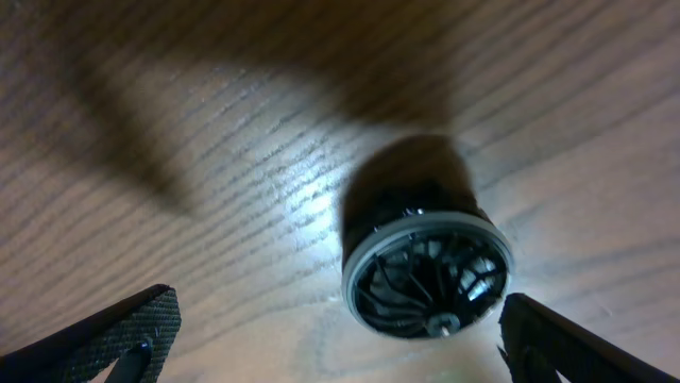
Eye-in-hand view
Operator: Seen from the camera, which is farther off, the spot at (146, 110) or the spot at (607, 251)?
Robot: The spot at (607, 251).
Operator: Find the depth of the spot at (576, 312).
Robot: 14.8 cm.
Operator: What is the distance between the camera and the spot at (147, 203)?
Robot: 11.1 cm.
Operator: distance from camera to the spot at (449, 284)?
Robot: 10.2 cm.
Operator: the depth at the spot at (227, 98)?
Robot: 9.5 cm.
Operator: Estimate depth: the spot at (233, 215).
Robot: 11.5 cm.
Operator: How far is it from the spot at (227, 98) over to the spot at (146, 110)?
Robot: 2.3 cm.
Operator: dist the spot at (449, 284) to the spot at (576, 312)?
Robot: 8.7 cm.
